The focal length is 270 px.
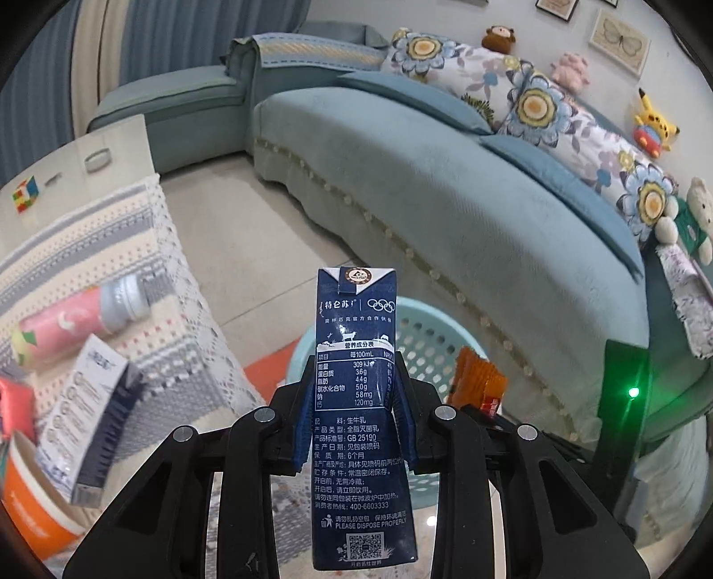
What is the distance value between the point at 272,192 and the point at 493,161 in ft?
2.736

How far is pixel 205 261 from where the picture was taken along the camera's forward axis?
0.750 metres

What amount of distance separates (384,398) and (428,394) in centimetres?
1.7

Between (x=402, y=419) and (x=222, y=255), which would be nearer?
(x=402, y=419)

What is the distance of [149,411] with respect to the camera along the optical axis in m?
0.153

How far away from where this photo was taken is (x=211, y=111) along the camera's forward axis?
85.3cm

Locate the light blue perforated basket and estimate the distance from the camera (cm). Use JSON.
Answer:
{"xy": [424, 321], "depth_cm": 38.2}

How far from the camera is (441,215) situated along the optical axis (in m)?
0.552

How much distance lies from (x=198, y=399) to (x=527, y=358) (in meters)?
0.629

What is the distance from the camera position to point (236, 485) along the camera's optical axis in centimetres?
4.9

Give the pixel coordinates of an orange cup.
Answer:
(31, 503)

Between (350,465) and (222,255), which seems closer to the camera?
(350,465)

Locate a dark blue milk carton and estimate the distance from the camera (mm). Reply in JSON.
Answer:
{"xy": [356, 356], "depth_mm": 105}

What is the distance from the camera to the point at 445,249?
1.910ft

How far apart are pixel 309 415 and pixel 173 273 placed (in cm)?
23.6

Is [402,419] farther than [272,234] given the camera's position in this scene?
No

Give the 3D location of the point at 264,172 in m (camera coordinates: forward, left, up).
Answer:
(1.014, 0.383, 0.509)

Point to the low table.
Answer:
(89,249)

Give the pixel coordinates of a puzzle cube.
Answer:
[24, 193]

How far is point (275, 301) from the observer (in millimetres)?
727

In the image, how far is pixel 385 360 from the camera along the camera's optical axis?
105mm

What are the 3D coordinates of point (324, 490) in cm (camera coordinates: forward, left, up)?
(8.3, 1.2, -7.3)

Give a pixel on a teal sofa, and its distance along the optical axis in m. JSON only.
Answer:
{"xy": [445, 200], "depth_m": 0.529}
